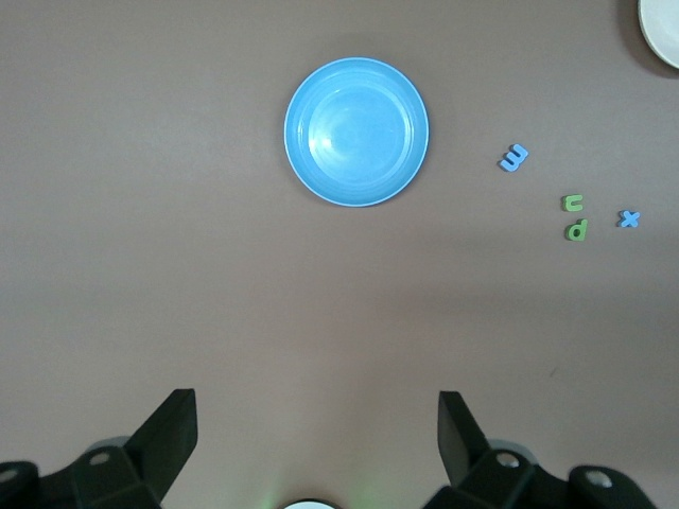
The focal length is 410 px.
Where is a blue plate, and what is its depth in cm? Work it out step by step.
Location: (358, 133)
Endpoints: (356, 57), (356, 206)
Apparent size = 206 - 57 = 149 px
Physical size: about 20.0 cm
Distance from the camera = focal length * physical size / apparent size = 410 * 20.0 / 149 = 55.0 cm
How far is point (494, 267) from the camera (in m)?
0.622
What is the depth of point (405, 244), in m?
0.618
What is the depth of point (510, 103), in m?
0.579
